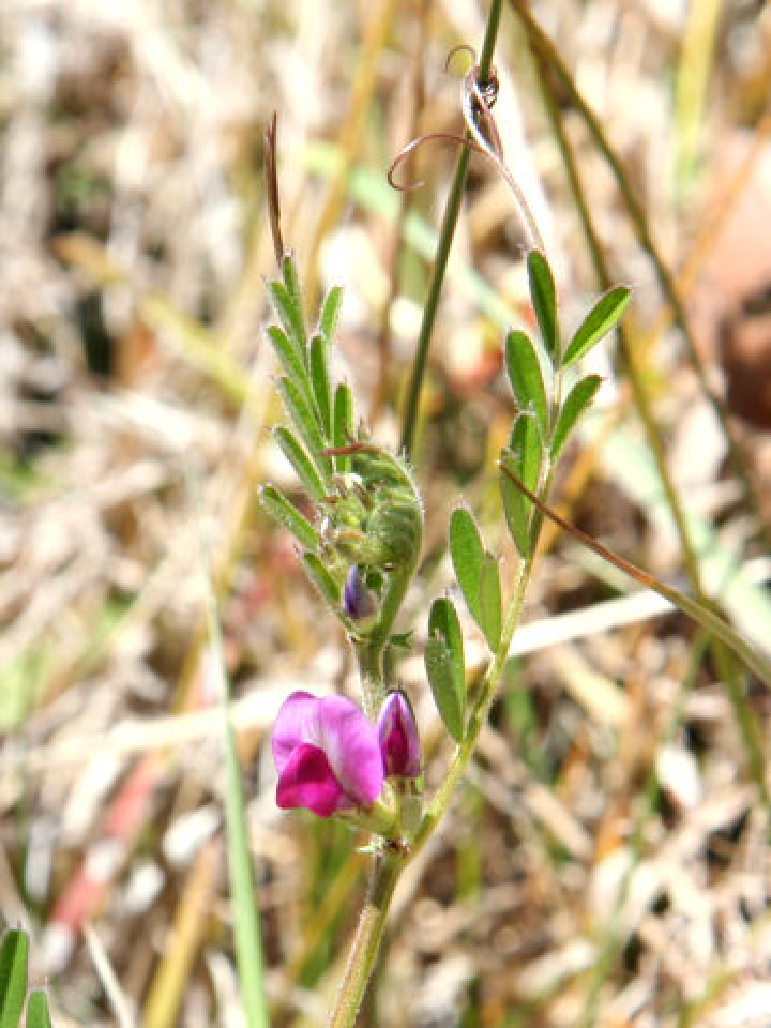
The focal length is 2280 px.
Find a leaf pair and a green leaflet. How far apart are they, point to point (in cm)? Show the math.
Leaf pair: pixel (587, 324), depth ≈ 27.2 cm
Green leaflet: pixel (467, 557), depth ≈ 26.2 cm
Offset across the image ≈ 3.1 cm
Depth offset = 27.2 - 26.2 = 1.0 cm
Straight-line distance = sqrt(offset across the image^2 + depth offset^2) = sqrt(3.1^2 + 1.0^2) = 3.3 cm
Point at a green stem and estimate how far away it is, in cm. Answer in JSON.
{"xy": [476, 712], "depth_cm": 25.8}
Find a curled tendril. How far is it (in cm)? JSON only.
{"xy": [474, 135], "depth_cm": 28.3}
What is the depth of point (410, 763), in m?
0.25
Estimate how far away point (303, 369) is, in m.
0.27
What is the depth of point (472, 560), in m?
0.26
